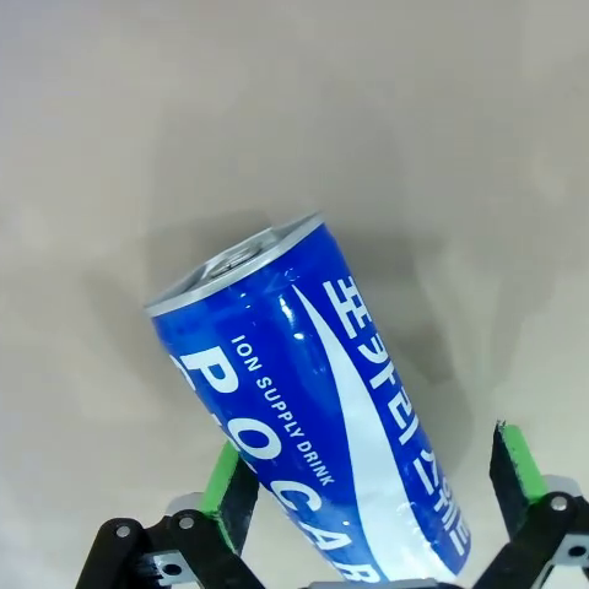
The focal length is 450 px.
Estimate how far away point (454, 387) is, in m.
0.160
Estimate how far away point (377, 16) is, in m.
0.116
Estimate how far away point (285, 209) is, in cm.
13.2
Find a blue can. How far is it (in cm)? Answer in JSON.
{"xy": [266, 330], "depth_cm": 10.5}
